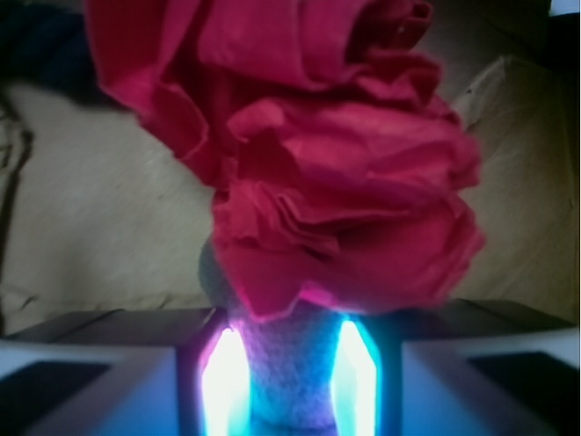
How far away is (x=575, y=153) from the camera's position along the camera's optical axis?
0.07 metres

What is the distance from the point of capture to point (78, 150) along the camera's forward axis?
0.222 ft

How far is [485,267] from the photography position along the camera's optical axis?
2.81 inches

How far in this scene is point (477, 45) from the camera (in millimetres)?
73

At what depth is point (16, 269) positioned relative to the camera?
65 mm

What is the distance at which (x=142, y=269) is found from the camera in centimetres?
6.8

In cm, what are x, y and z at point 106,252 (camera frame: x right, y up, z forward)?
(-3.9, -0.7, 6.8)

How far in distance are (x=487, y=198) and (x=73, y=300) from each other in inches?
4.03

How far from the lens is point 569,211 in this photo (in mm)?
73

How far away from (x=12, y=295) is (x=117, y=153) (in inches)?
1.63

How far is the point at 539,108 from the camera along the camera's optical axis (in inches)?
2.93

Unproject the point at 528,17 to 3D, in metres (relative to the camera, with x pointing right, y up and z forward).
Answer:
(0.070, 0.057, 0.072)

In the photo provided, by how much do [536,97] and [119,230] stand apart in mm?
114

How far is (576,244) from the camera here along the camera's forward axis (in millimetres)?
73

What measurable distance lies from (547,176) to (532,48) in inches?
1.47

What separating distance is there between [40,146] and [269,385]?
77 millimetres

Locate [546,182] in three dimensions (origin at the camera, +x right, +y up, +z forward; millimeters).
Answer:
(72, 11, 73)

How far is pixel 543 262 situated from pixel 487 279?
17mm
